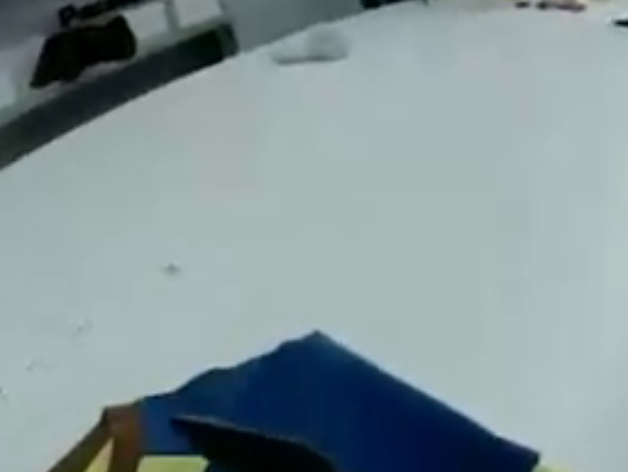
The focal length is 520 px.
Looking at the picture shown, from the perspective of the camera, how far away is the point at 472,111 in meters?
0.546

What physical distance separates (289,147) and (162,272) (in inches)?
8.56

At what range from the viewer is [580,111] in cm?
51.1

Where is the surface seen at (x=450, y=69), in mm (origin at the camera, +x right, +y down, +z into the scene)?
(192, -241, 700)

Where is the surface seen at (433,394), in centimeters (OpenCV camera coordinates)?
(5.9, 7.9, 24.5)

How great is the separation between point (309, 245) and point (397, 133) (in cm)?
20.7

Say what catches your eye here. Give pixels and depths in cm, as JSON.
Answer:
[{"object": "large white round table", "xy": [533, 231], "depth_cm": 34.2}]

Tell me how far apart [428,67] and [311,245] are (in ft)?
1.530

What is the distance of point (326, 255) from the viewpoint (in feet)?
1.196

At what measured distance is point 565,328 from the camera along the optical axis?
0.260 meters

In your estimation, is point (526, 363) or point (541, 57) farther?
point (541, 57)

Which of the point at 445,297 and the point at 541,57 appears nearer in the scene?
the point at 445,297

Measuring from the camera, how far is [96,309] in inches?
14.34

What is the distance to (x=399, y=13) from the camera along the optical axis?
1179 mm

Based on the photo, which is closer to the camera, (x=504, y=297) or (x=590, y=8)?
(x=504, y=297)

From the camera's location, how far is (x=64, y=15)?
7.115 ft

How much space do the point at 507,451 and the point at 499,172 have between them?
283mm

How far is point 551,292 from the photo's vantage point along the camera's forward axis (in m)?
0.287
